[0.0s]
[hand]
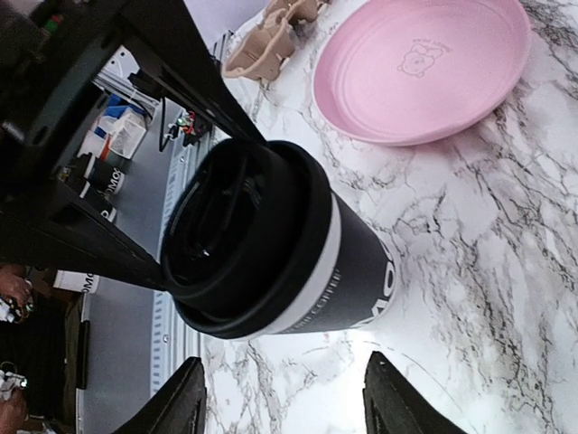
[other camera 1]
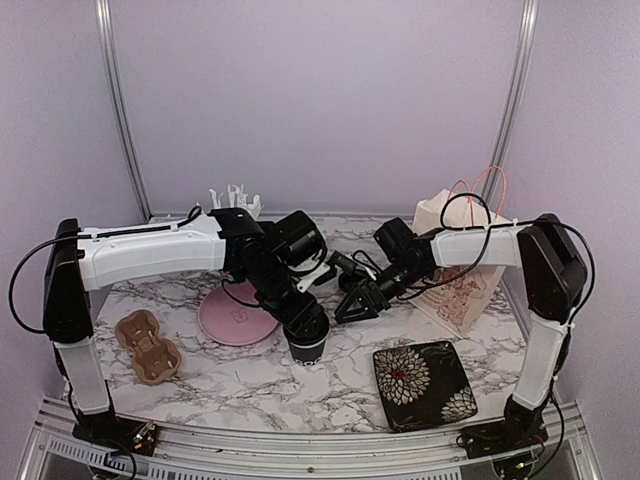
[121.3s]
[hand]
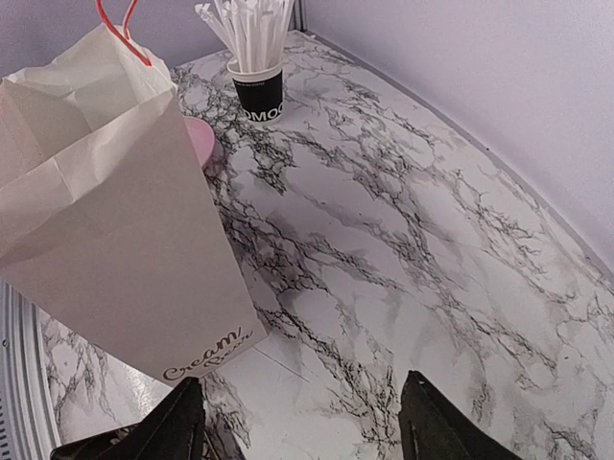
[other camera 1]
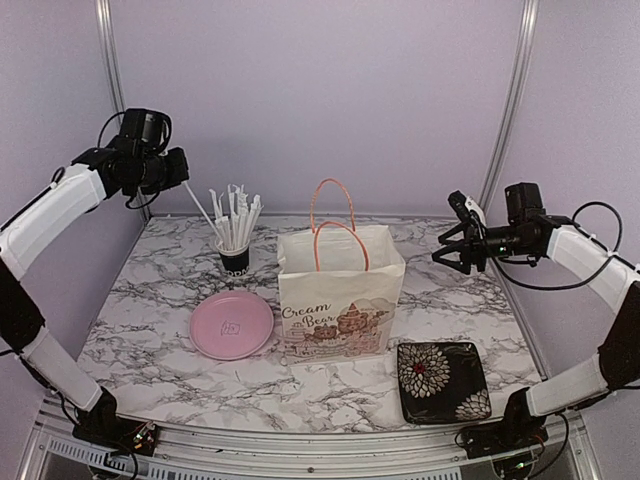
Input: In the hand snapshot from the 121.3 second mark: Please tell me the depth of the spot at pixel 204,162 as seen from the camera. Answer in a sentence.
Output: The range from the camera to the spot at pixel 204,162 is 46.1cm.
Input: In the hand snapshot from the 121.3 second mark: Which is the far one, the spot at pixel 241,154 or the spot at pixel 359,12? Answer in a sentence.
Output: Of the spot at pixel 241,154 and the spot at pixel 359,12, the one sitting further away is the spot at pixel 359,12.
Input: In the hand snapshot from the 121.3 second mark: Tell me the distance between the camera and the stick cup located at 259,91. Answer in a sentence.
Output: Judging by eye, the stick cup located at 259,91 is 47.2cm from the camera.
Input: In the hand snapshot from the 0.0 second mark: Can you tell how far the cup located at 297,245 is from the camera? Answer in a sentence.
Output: The camera is separated from the cup located at 297,245 by 10.0cm.
